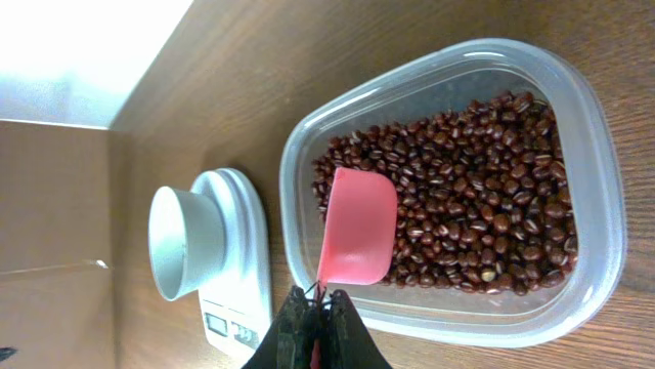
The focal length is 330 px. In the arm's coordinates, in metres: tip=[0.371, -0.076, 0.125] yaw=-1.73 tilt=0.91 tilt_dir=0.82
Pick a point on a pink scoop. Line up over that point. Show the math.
Pink scoop: at (362, 206)
Where the gripper would land: (465, 262)
Offset right in the image ≈ 0.000 m
Offset up in the image ≈ 0.027 m
Image right, in the arm's axes = (cos(yaw), sin(yaw)) = (cos(-1.73), sin(-1.73)) = (-0.159, -0.987)
Image up, in the arm's axes = (-sin(yaw), cos(yaw)) = (0.987, -0.159)
Move = offset right × image right + offset up × image up = 0.000 × (-0.159, -0.987) + 0.027 × (0.987, -0.159) = (0.027, -0.004) m
Target = tip + move = (0.371, -0.076) + (0.027, -0.004) = (0.398, -0.080) m
Distance to move = √(0.027² + (-0.004)²) = 0.027 m
Lined up before the move (within 0.02 m)? 0.027 ≥ 0.02, so no
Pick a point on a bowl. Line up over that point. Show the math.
Bowl: at (478, 68)
Where the gripper would land: (465, 262)
Offset right in the image ≈ 0.017 m
Offset up in the image ≈ 0.081 m
Image right, in the arm's axes = (cos(yaw), sin(yaw)) = (cos(-1.73), sin(-1.73)) = (-0.159, -0.987)
Image up, in the arm's axes = (-sin(yaw), cos(yaw)) = (0.987, -0.159)
Move = offset right × image right + offset up × image up = 0.017 × (-0.159, -0.987) + 0.081 × (0.987, -0.159) = (0.077, -0.030) m
Target = tip + move = (0.371, -0.076) + (0.077, -0.030) = (0.448, -0.106) m
Distance to move = √(0.077² + (-0.030)²) = 0.083 m
Lined up before the move (within 0.02 m)? 0.083 ≥ 0.02, so no
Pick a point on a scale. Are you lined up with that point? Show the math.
Scale: at (235, 292)
Where the gripper would land: (465, 262)
Offset right in the image ≈ -0.265 m
Offset up in the image ≈ -0.077 m
Image right, in the arm's axes = (cos(yaw), sin(yaw)) = (cos(-1.73), sin(-1.73)) = (-0.159, -0.987)
Image up, in the arm's axes = (-sin(yaw), cos(yaw)) = (0.987, -0.159)
Move = offset right × image right + offset up × image up = -0.265 × (-0.159, -0.987) + (-0.077) × (0.987, -0.159) = (-0.034, 0.274) m
Target = tip + move = (0.371, -0.076) + (-0.034, 0.274) = (0.337, 0.198) m
Distance to move = √((-0.034)² + 0.274²) = 0.276 m
Lined up (within 0.02 m)? 0.276 ≥ 0.02, so no
